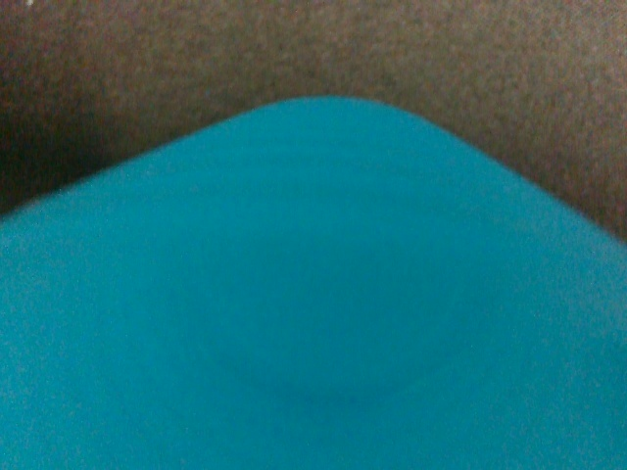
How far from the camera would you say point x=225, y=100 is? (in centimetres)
10.5 cm.
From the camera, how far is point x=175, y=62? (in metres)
0.105 m, roughly.
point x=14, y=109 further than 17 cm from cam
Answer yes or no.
no
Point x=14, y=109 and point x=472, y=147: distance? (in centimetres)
About 8.1 cm.
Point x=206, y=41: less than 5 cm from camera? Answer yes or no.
no
